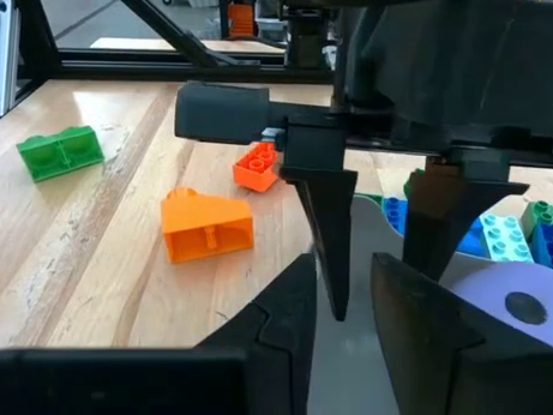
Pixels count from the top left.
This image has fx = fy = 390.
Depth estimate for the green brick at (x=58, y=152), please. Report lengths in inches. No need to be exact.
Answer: The depth is 14 in.
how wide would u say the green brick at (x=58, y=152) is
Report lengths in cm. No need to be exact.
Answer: Something like 3 cm.
